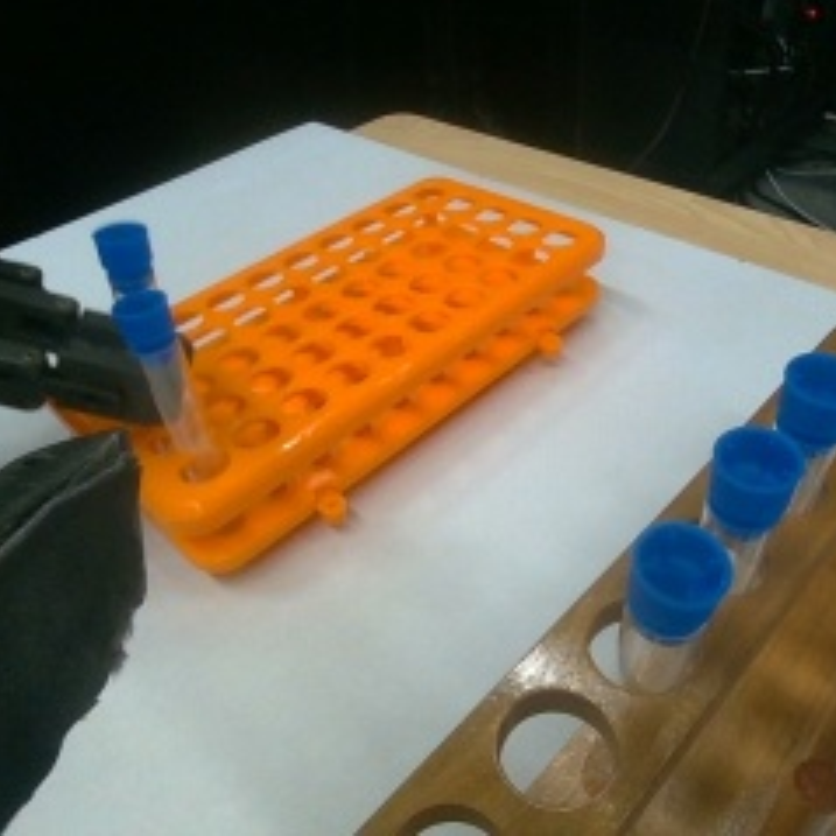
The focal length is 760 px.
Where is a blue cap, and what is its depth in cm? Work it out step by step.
Position in the image: (676, 554)
Opposite edges: (641, 626), (705, 529)
Apparent size = sqrt((705 - 641)^2 + (626 - 529)^2) = 116 px
Physical size: about 1.9 cm
Distance = focal length * physical size / apparent size = 760 * 1.9 / 116 = 12.4 cm
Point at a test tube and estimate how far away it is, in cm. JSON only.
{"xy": [141, 309], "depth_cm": 22.3}
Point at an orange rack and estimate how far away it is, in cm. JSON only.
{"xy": [355, 337], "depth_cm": 33.1}
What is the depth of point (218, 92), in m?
1.252
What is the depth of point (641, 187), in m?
0.549
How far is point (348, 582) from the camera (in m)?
0.284
